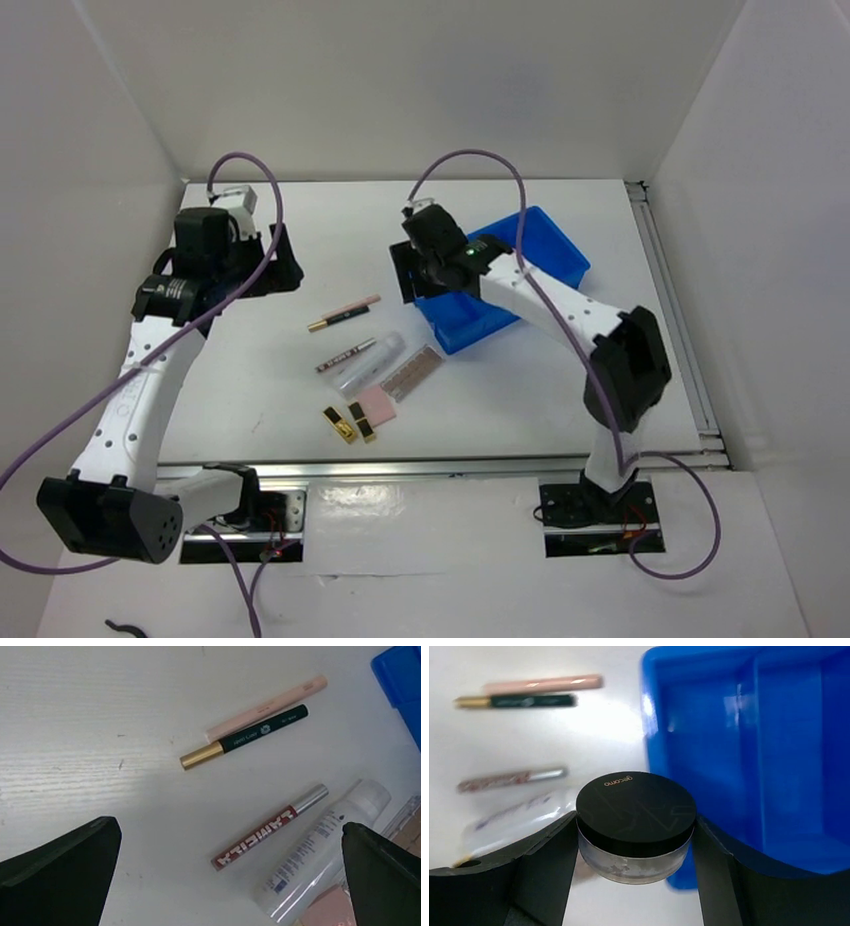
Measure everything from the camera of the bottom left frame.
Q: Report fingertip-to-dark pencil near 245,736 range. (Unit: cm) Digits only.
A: 24.4
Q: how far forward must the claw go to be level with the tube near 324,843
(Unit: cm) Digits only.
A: 11.5
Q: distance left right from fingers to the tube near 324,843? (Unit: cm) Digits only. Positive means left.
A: -7.7
